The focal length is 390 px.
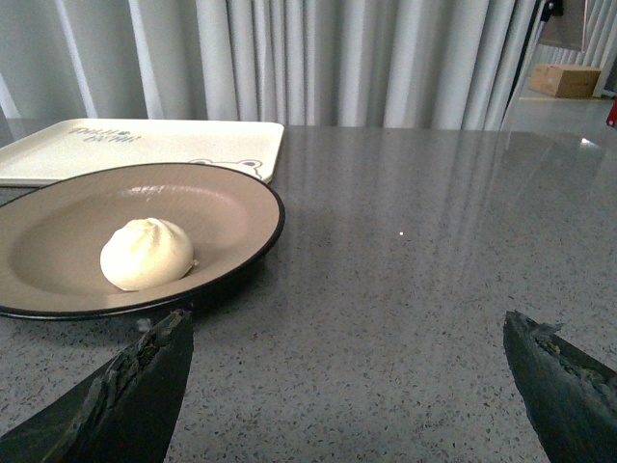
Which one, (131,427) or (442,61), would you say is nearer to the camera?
(131,427)

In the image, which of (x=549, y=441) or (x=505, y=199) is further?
(x=505, y=199)

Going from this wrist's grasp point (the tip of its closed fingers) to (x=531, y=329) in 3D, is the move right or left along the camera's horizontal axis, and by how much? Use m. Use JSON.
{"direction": "right", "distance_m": 0.044}

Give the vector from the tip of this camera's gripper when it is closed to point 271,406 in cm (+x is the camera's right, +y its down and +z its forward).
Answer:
(-2.8, 6.9, 10.6)

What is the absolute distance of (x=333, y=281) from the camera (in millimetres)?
303

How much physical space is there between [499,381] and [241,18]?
0.633 m

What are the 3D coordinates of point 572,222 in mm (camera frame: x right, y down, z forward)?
(276, -15, 399)

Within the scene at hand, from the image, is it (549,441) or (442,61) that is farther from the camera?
(442,61)

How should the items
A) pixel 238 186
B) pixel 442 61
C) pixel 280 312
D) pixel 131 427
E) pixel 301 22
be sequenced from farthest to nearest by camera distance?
pixel 442 61, pixel 301 22, pixel 238 186, pixel 280 312, pixel 131 427

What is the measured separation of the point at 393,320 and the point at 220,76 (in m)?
0.570

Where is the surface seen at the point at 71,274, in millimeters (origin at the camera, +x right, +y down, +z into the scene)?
(-168, 27, 271)

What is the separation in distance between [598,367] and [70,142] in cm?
70.4

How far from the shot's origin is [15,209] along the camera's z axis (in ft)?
0.973

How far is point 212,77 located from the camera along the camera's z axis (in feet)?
2.214

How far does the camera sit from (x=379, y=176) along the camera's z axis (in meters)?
0.504

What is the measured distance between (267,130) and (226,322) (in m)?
0.453

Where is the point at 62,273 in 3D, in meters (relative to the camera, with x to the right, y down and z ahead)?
(-0.174, 0.026, 0.268)

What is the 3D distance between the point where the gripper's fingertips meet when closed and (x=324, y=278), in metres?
0.207

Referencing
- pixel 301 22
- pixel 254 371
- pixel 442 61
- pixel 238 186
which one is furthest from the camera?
pixel 442 61

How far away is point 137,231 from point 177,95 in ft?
1.810

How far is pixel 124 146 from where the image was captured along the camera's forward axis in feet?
1.927

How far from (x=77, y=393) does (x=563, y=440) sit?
0.316 feet

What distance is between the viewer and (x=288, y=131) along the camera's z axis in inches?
26.66

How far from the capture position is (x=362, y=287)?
0.972ft

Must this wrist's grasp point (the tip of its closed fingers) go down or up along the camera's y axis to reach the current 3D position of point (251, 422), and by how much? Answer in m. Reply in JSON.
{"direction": "down", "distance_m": 0.074}

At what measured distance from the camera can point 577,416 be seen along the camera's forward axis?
0.075 m

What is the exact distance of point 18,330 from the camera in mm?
251
